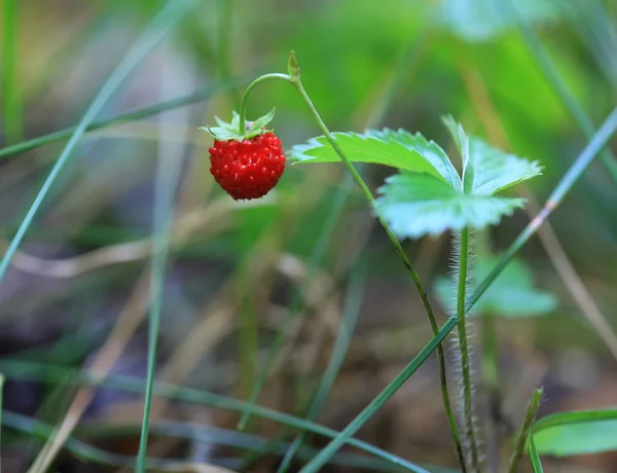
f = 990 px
7.1 cm — is the wild strawberry closer than that to the camera? (Y/N) N.
Can you estimate how far the trifoliate leaf @ 431,177 is from the wild strawberry @ 246,157? Answer in cm. 3.0 cm.
In this picture, how far from the camera is the trifoliate leaf @ 431,177? Answer in cm. 15.4 cm.
the camera and the green leaf @ 382,153 more than 6 cm apart? (Y/N) Y.
In terms of depth, which comes first from the camera: the spot at pixel 226,135 or the spot at pixel 426,214? The spot at pixel 426,214.
If I'm looking through this camera, how far away is the spot at pixel 396,185? Answer in cm. 15.0 cm.
